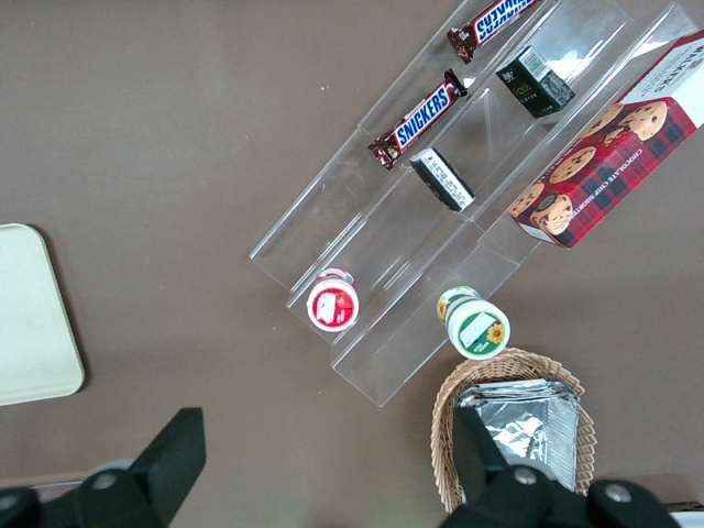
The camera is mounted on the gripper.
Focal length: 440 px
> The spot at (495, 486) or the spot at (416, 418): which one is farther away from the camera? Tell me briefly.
Farther: the spot at (416, 418)
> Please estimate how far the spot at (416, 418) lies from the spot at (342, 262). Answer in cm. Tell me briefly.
I'd say 26.5cm.
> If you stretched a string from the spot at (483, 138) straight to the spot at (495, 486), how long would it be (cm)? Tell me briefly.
approx 54.7cm
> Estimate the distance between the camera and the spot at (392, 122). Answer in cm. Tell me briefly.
Looks like 57.6cm.
